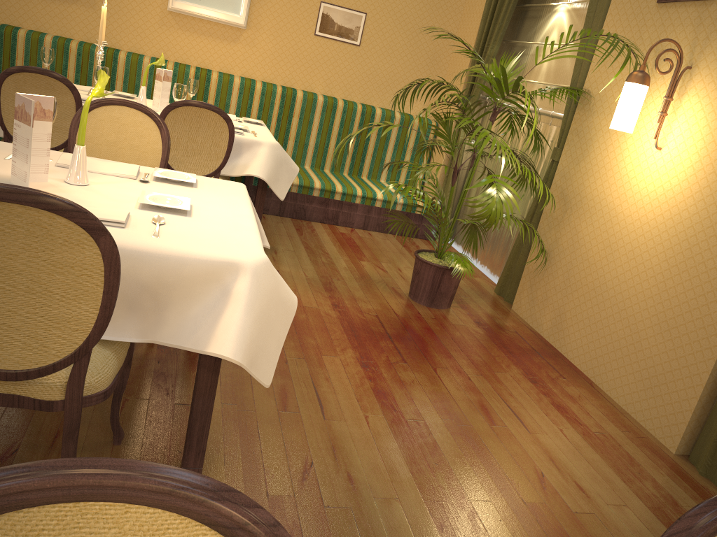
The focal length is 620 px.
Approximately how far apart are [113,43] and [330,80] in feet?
6.27

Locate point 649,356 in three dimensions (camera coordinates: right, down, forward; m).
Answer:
(1.44, 0.43, 3.07)

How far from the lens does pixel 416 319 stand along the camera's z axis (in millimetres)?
3731

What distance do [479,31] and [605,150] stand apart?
2265 mm

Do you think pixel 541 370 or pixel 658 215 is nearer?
pixel 658 215

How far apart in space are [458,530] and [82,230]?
1.48 metres

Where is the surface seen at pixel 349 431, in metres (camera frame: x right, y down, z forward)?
(-0.03, 0.64, 2.42)

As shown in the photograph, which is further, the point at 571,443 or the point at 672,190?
the point at 672,190

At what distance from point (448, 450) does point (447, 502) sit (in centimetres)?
32

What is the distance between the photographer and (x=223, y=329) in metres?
1.64

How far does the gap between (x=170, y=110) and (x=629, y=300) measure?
2.71m

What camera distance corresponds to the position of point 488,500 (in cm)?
220

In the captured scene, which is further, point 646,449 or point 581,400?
point 581,400

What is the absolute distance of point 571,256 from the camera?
3778mm

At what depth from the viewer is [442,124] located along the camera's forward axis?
382cm

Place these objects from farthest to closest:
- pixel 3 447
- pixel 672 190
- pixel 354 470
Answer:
pixel 672 190, pixel 354 470, pixel 3 447

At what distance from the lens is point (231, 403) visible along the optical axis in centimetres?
241

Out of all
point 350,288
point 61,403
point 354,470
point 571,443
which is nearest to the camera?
point 61,403

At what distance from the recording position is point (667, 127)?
3.16 m

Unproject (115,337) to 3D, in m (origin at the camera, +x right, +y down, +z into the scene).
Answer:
(-0.65, 0.19, 1.67)

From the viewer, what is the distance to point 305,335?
3.15m

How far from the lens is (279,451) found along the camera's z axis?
2.20 meters

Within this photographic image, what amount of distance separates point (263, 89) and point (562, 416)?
3901 mm
